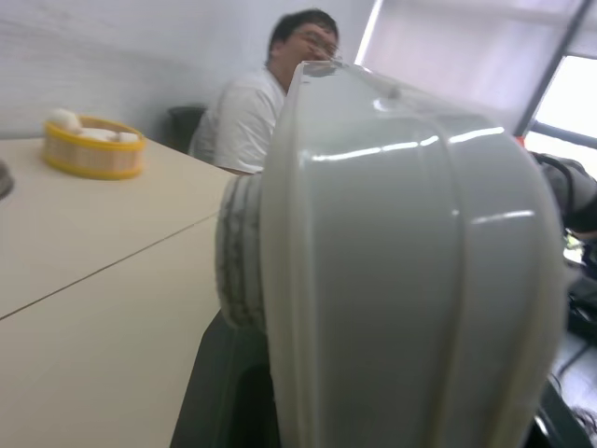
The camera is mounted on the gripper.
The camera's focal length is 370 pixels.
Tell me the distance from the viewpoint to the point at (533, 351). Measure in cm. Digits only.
5.2
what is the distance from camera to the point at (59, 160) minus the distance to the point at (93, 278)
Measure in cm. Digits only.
18.9
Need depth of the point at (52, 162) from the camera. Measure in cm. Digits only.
53.2
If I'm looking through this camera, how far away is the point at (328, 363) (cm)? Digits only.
5.1
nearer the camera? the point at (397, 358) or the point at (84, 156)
point at (397, 358)
